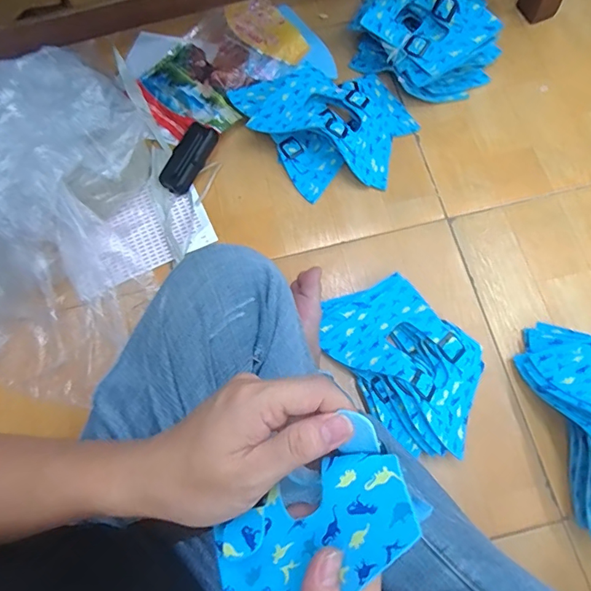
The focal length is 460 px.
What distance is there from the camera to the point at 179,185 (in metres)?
0.66

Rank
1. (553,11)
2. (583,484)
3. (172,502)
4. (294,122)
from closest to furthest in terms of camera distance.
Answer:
1. (172,502)
2. (583,484)
3. (294,122)
4. (553,11)

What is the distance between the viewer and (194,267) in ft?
1.41

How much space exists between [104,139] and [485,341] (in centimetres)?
58.5

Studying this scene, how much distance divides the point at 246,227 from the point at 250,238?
0.064 ft

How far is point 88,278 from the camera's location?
62.5cm

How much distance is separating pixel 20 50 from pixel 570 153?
30.77 inches

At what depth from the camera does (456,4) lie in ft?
2.10

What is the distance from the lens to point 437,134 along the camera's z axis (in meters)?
0.71

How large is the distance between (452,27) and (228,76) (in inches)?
13.36

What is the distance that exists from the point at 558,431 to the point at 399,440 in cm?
19.8

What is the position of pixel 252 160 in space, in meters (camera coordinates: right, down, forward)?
(-0.066, -0.208, 0.701)

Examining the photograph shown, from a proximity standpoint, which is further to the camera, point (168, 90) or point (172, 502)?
point (168, 90)

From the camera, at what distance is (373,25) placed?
681 millimetres

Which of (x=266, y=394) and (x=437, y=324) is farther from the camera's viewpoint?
(x=437, y=324)

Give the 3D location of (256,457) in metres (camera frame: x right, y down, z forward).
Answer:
(-0.019, 0.080, 0.230)

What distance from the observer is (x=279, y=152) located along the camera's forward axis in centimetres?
68.9

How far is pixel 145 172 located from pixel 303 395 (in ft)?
1.83

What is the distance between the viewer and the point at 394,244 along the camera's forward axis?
0.66m

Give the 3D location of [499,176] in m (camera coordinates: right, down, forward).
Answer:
(0.304, -0.178, 0.684)

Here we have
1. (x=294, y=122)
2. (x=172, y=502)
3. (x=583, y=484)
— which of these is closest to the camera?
(x=172, y=502)

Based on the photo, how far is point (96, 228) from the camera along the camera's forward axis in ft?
2.03

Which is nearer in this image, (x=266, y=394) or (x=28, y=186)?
(x=266, y=394)
